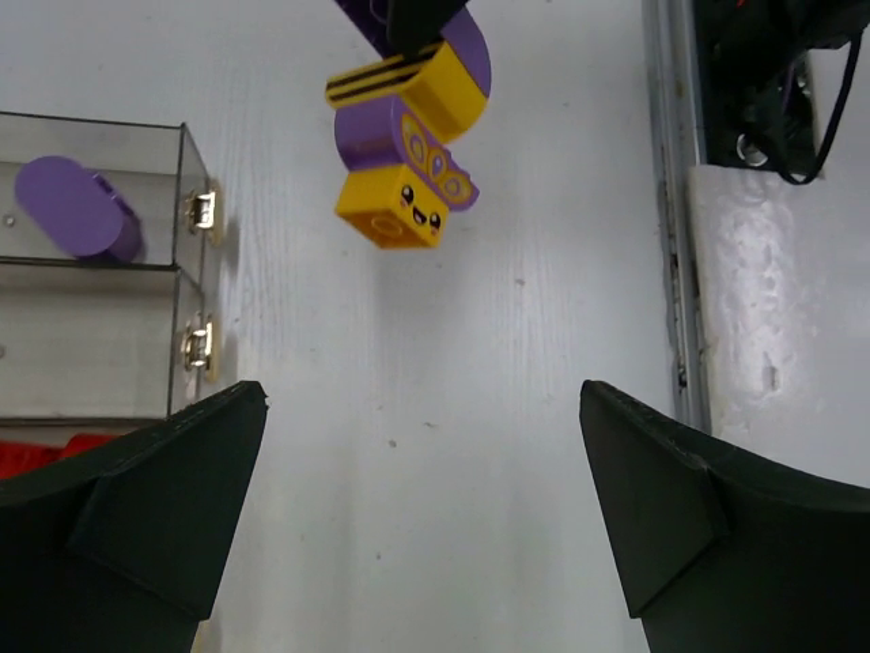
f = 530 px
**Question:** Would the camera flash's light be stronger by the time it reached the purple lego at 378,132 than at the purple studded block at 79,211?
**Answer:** yes

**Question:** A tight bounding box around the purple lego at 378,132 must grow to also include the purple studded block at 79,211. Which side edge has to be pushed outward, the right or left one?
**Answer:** left

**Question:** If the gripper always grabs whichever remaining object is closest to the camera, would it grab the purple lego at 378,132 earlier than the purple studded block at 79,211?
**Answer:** yes

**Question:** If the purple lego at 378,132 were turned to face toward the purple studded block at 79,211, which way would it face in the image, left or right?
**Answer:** left

